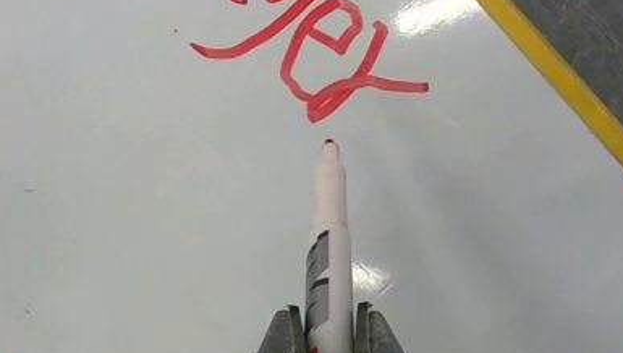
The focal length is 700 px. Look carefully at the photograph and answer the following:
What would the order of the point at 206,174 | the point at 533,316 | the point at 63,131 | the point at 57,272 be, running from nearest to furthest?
the point at 533,316 < the point at 206,174 < the point at 63,131 < the point at 57,272

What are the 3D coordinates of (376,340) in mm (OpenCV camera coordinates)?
(11, 27, 115)

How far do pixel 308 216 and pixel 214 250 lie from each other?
0.042 meters

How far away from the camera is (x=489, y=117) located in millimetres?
194

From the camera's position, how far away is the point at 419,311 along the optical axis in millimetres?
217

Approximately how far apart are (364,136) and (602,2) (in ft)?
0.865

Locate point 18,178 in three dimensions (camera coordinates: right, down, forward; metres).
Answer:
(-0.117, 0.002, 0.287)

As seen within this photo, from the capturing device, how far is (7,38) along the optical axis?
0.269 meters

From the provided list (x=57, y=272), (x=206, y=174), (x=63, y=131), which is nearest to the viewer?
(x=206, y=174)

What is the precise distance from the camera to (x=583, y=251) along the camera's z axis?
190 mm

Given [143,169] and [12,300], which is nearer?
[143,169]

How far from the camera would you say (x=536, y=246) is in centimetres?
19.6

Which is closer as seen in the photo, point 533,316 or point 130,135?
point 533,316

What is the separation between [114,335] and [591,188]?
0.639 feet

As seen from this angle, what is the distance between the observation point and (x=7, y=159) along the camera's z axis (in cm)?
28.6

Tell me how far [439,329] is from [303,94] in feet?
0.277

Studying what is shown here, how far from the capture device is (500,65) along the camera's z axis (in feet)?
0.623

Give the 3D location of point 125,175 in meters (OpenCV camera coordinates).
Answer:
(-0.068, 0.000, 0.260)

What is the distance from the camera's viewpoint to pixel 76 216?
27.7 cm

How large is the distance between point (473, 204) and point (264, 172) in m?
0.070

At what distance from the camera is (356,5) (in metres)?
0.205

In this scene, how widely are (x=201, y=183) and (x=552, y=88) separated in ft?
0.396
